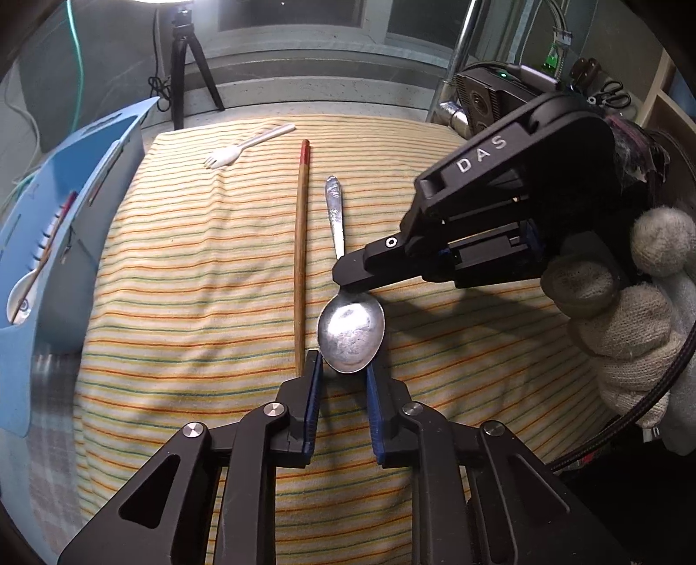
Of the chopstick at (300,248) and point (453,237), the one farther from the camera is the chopstick at (300,248).
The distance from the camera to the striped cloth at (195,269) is 15cm.
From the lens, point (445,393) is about 13cm away.
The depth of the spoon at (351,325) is 13cm.
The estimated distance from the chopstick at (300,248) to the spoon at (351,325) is 6cm.
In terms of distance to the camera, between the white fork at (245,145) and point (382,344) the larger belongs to the white fork at (245,145).
